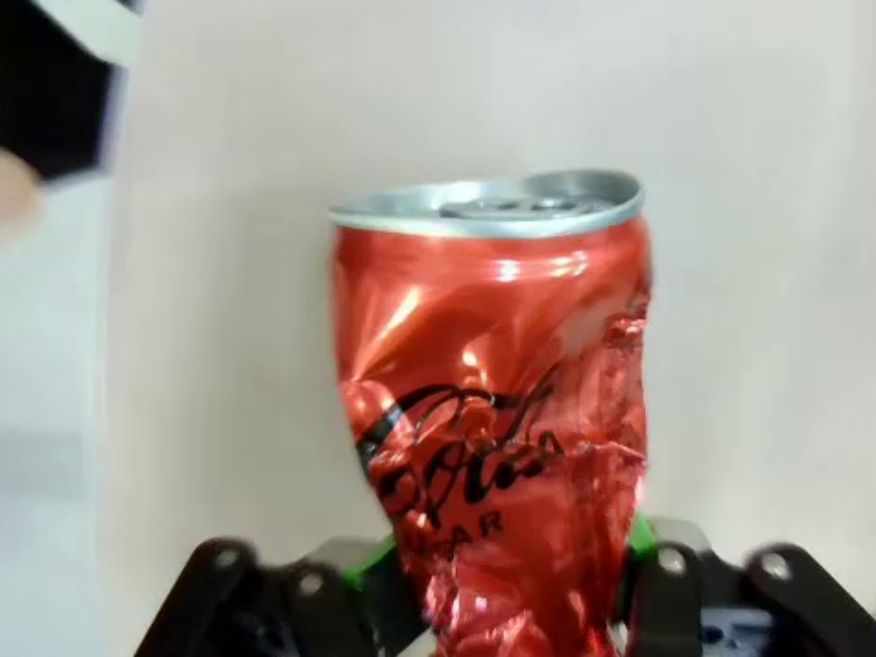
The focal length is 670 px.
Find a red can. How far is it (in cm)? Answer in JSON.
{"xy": [493, 299], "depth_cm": 10.3}
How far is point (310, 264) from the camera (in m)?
0.17
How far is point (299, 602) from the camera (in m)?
0.10
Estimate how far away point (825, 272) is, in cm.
19.4
